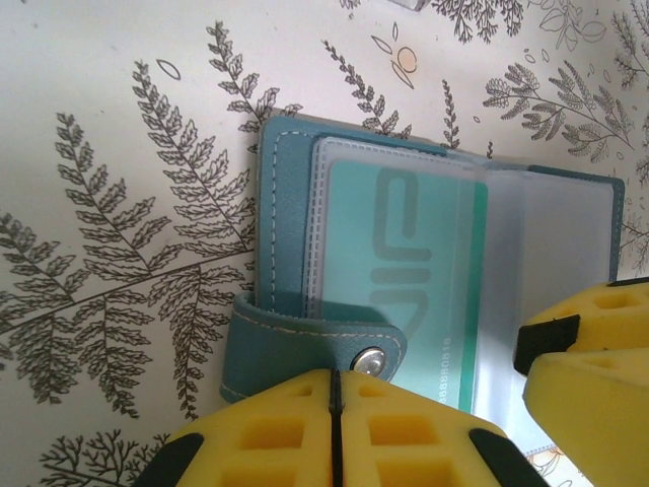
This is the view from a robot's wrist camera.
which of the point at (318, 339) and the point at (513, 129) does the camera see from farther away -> The point at (513, 129)
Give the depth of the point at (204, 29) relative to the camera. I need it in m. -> 0.086 m
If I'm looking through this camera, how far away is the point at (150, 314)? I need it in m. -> 0.083 m
